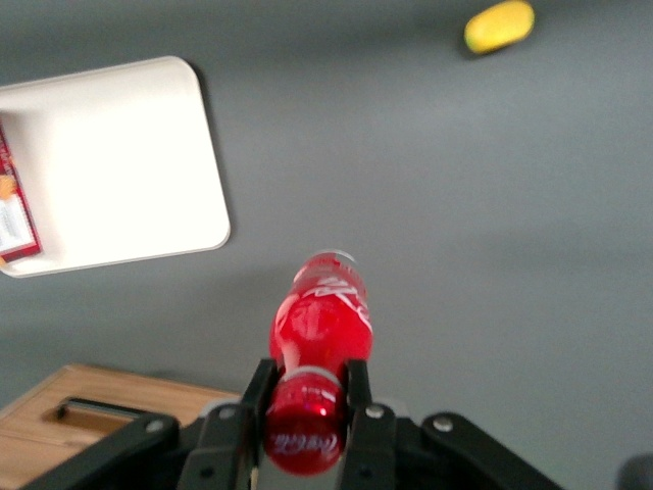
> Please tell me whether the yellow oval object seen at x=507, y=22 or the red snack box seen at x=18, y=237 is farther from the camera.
red snack box
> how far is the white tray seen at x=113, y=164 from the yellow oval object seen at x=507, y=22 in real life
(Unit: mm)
547
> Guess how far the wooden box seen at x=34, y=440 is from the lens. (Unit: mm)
508
